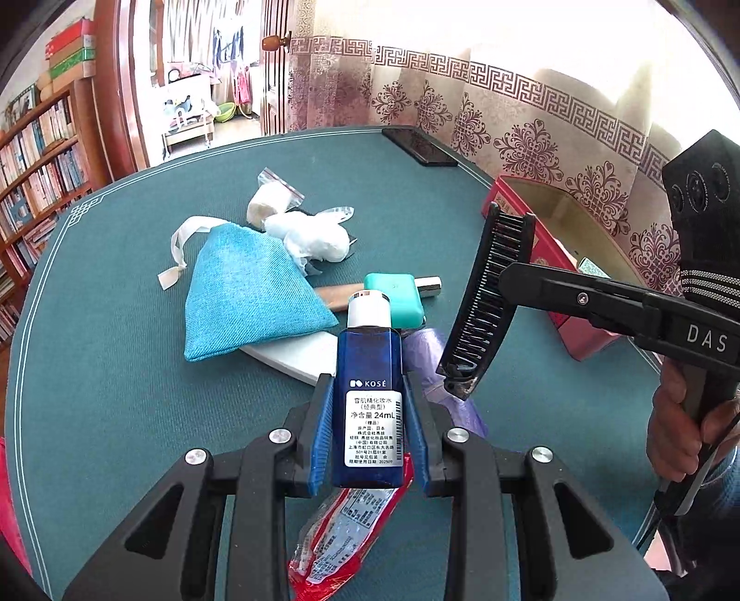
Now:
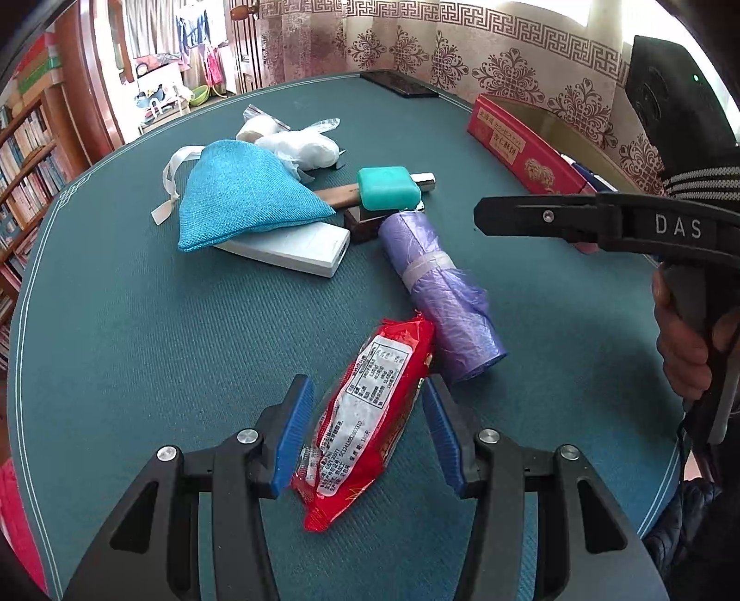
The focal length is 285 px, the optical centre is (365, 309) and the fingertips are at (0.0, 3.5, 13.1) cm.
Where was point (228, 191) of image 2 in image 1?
[234, 299]
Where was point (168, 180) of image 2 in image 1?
[176, 247]
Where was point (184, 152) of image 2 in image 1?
[193, 225]
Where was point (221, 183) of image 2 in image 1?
[227, 286]
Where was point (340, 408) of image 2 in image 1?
[334, 526]
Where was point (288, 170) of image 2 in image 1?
[296, 266]
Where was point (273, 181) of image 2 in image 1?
[279, 288]
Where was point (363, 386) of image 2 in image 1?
[355, 509]
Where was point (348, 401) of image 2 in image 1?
[341, 520]
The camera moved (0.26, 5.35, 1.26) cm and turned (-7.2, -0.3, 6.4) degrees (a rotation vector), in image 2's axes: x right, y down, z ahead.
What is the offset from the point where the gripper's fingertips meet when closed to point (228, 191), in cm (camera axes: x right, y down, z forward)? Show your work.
In image 1: (234, 299)
Lens distortion: too large to triangulate
Estimated depth ~ 14.8 cm
Right of the camera ~ -8.3 cm
Down from the camera ~ -7.2 cm
Offset = (right, down, depth) - fingertips = (-8.3, -7.2, 14.8) - (0.0, 3.5, 13.1) = (-8.3, -10.7, 1.7) cm
Between the fingers? no
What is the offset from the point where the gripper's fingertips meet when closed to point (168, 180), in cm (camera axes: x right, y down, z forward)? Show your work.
In image 1: (176, 247)
Lens distortion: too large to triangulate
Estimated depth ~ 18.2 cm
Right of the camera ~ -17.0 cm
Down from the camera ~ -11.1 cm
Offset = (right, down, depth) - fingertips = (-17.0, -11.1, 18.2) - (0.0, 3.5, 13.1) = (-17.0, -14.6, 5.1) cm
Between the fingers? no
